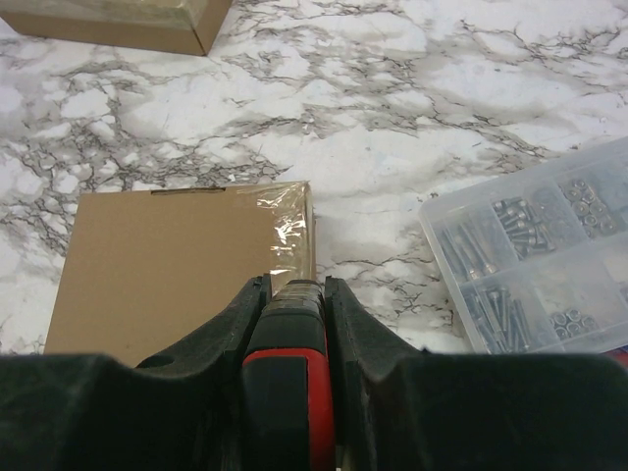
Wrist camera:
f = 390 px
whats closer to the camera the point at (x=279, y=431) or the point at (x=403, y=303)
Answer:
The point at (x=279, y=431)
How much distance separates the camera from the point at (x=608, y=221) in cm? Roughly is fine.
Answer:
29 cm
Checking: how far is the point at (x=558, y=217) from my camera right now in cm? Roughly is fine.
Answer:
27 cm
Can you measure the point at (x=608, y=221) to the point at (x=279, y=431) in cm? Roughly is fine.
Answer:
32 cm
